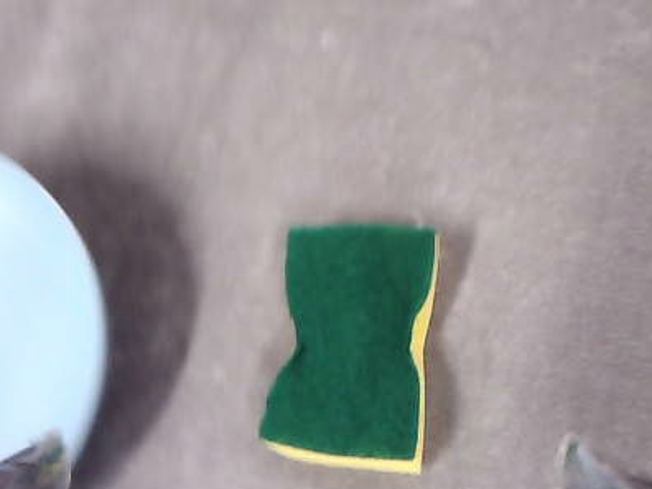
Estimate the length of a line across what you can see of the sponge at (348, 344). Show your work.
Physical size ≈ 10.1 cm
Edges: (339, 465), (359, 224)
Size in the image = sqrt((359 - 339)^2 + (465 - 224)^2) = 242 px
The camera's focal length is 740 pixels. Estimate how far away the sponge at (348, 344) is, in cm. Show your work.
Distance from the camera = focal length * physical size / size in the image = 740 * 10.1 / 242 = 30.9 cm
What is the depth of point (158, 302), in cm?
37.2
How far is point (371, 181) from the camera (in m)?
0.357
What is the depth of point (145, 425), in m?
0.355
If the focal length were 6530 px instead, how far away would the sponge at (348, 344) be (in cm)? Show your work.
Distance from the camera = focal length * physical size / size in the image = 6530 * 10.1 / 242 = 272.5 cm
